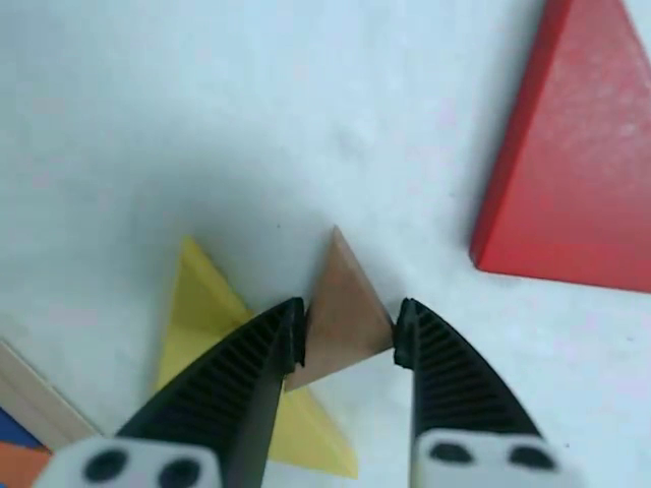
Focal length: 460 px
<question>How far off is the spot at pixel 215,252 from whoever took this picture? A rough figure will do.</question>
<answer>Roughly 113 mm.</answer>
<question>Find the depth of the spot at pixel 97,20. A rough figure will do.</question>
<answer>Roughly 86 mm.</answer>
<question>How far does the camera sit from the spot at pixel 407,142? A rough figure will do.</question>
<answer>Roughly 95 mm.</answer>
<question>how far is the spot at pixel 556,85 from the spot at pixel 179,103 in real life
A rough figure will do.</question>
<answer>Roughly 72 mm.</answer>
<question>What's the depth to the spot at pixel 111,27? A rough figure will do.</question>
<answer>Roughly 87 mm.</answer>
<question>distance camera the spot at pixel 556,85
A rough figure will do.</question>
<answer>Roughly 85 mm.</answer>
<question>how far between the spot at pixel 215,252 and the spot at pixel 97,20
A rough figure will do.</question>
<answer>Roughly 54 mm.</answer>
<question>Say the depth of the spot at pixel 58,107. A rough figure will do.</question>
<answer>Roughly 95 mm.</answer>
